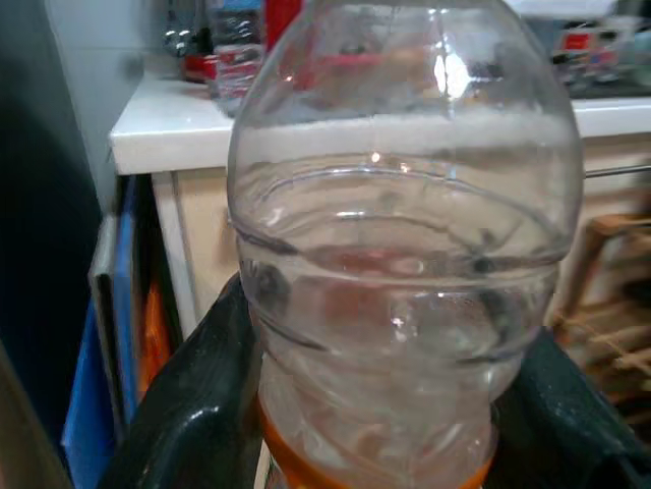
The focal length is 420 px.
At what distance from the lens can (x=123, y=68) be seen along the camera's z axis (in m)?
0.869

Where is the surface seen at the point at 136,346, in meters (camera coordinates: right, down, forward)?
(-0.155, 0.085, 0.336)

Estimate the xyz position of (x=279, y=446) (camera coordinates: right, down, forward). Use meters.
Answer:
(-0.007, 0.031, 0.064)

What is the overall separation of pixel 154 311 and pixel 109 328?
3.73 inches

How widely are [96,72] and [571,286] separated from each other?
988 millimetres

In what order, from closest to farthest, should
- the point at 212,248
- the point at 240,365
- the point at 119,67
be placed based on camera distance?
the point at 240,365 → the point at 212,248 → the point at 119,67

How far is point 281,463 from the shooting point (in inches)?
2.53

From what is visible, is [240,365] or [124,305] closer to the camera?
[240,365]

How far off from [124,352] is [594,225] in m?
0.614

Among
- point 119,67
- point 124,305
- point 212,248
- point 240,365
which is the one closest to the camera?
point 240,365

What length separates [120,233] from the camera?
0.346m

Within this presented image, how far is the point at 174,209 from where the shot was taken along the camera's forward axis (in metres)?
0.409

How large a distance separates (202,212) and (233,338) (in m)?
0.377

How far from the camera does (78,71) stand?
0.850 metres

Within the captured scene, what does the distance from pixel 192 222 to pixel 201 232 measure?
0.59 inches

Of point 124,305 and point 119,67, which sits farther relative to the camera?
point 119,67

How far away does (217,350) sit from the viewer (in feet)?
0.213

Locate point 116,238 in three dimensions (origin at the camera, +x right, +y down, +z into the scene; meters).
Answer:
(-0.174, -0.003, 0.342)

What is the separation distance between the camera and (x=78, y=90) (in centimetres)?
86.0

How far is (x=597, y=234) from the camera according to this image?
60.3 cm

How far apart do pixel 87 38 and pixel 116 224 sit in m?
0.686

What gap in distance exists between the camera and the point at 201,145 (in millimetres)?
387
